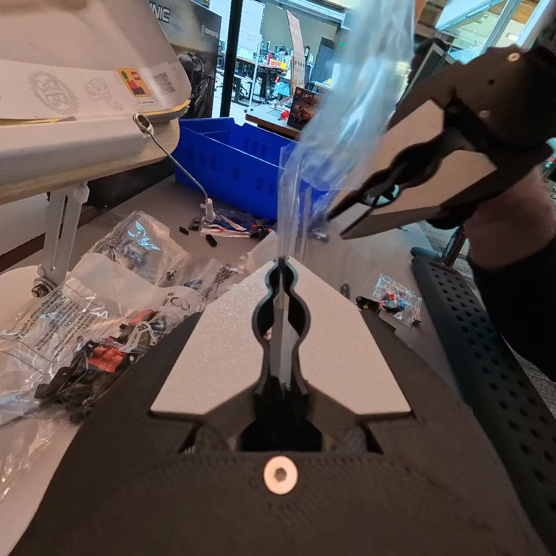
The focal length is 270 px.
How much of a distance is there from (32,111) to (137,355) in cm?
16.6

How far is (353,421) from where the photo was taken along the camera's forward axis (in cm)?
6.1

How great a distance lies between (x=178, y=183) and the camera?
1.747 ft

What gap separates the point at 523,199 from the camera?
0.233m

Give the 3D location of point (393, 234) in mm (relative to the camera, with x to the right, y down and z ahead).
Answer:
(266, -98, 615)

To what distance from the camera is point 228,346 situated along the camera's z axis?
0.081 m

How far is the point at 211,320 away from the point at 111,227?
355 mm

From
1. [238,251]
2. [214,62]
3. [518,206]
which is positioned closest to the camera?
[518,206]

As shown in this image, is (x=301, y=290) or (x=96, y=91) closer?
(x=301, y=290)

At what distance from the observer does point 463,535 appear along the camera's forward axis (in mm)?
40

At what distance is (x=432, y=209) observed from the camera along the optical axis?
0.575ft

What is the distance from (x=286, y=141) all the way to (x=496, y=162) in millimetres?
501

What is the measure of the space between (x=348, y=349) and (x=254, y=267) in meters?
0.226

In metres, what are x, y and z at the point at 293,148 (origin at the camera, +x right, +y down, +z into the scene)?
(0.009, -0.071, 0.152)

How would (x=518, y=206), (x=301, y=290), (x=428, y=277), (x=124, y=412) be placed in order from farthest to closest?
(x=428, y=277) > (x=518, y=206) > (x=301, y=290) > (x=124, y=412)

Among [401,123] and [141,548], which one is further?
[401,123]

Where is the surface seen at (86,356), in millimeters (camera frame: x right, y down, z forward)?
(-145, 60, 206)

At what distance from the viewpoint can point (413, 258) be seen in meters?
0.517

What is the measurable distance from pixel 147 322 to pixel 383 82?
242 millimetres

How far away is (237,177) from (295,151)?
0.347m

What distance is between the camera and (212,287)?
0.324m

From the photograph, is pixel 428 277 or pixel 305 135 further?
pixel 428 277

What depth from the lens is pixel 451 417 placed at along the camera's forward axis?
61mm
